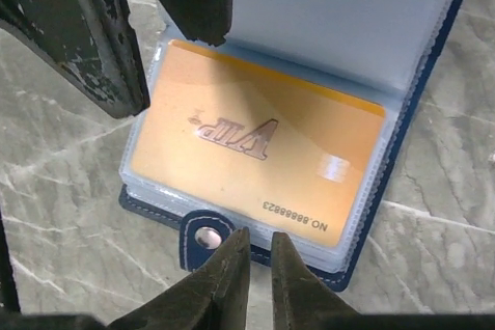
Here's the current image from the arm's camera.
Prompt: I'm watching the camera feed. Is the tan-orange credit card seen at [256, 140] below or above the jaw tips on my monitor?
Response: Above.

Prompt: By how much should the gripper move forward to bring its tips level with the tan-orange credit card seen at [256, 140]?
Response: About 3.8 cm.

